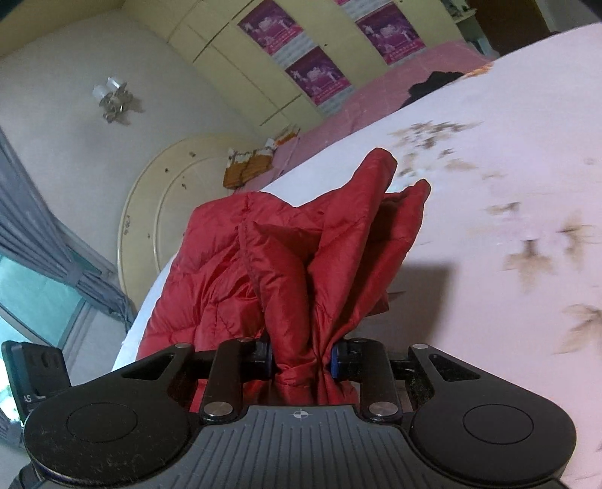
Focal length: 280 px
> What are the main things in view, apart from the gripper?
Jacket, bed, headboard, curtain, wall lamp, posters, cupboards
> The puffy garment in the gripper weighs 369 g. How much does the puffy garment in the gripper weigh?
The puffy garment weighs 369 g.
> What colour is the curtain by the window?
Greyish blue
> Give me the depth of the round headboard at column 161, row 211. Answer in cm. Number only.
152.0
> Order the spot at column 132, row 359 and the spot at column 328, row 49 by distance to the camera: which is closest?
spot at column 132, row 359
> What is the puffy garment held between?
It is held between the two black jaws of the gripper.
